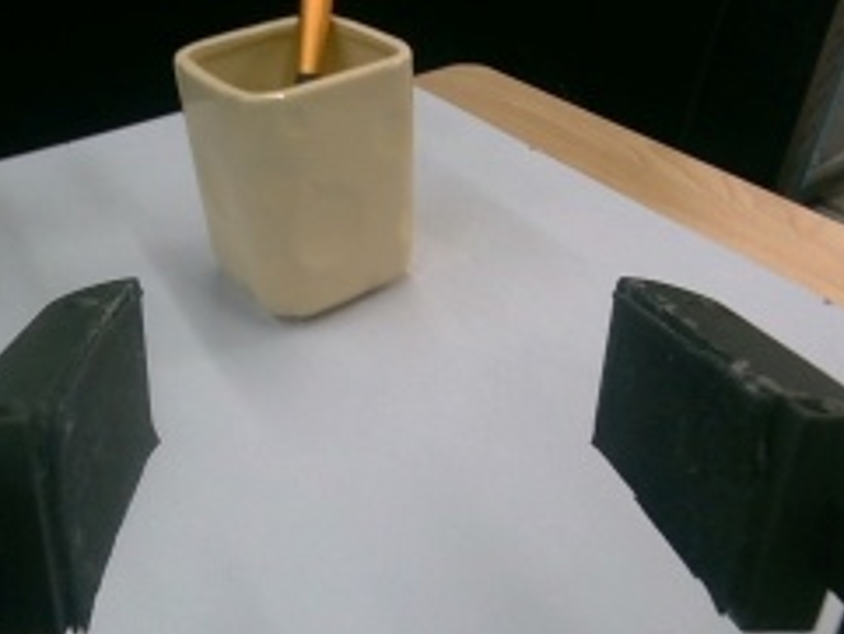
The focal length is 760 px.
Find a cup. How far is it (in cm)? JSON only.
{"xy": [302, 169], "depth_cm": 30.4}
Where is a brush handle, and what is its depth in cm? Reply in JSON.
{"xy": [316, 12], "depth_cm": 34.3}
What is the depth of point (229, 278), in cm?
39.2
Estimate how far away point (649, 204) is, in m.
0.459
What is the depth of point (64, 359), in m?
0.083
